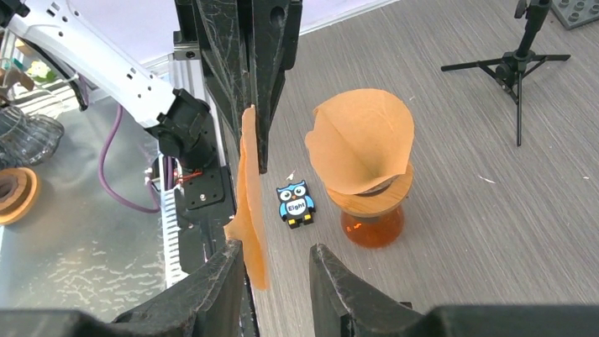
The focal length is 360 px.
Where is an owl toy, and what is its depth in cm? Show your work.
Location: (296, 201)
Endpoints: (288, 184), (301, 223)
Size in pixels = sqrt((301 - 288)^2 + (223 - 184)^2) = 41 px
Real size: about 6.7 cm
Depth = focal length * real size / size in pixels = 360 * 6.7 / 41 = 58.8 cm
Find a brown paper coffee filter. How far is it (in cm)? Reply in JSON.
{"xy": [359, 138], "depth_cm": 39.7}
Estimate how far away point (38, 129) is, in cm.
72.8
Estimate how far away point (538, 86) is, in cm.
56.7
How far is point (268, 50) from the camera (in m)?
0.186
